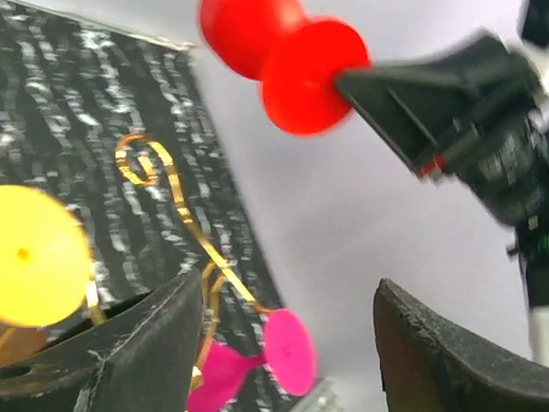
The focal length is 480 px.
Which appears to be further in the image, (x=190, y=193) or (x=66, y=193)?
(x=190, y=193)

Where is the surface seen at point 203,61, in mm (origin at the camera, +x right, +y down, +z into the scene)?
(-150, -307, 1035)

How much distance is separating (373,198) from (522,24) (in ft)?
1.80

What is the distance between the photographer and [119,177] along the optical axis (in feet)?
2.32

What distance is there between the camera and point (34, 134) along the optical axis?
0.61m

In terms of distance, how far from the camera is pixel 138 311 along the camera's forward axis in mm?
108

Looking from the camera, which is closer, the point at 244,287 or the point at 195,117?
the point at 244,287

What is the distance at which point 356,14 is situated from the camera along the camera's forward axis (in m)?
0.88

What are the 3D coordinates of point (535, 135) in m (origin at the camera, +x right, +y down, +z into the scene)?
(0.194, -0.052, 0.348)

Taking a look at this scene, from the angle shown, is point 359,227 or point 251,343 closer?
point 251,343

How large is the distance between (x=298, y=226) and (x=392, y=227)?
0.19 m

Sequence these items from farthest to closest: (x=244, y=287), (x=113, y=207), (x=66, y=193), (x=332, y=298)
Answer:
(x=332, y=298) > (x=244, y=287) > (x=113, y=207) > (x=66, y=193)

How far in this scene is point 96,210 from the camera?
2.124 ft

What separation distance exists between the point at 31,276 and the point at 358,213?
0.70 meters

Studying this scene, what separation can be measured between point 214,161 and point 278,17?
1.979 feet

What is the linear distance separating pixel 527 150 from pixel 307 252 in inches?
24.73

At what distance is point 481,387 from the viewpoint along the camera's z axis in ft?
0.21

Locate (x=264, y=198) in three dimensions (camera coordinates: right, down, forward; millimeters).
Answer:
(-19, -15, 978)

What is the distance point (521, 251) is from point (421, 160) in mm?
133

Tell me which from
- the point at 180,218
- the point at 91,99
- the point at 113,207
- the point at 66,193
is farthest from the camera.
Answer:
the point at 180,218

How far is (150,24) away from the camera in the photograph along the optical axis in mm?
899

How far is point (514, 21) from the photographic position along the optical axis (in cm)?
75.4

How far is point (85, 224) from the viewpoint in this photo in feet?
2.06
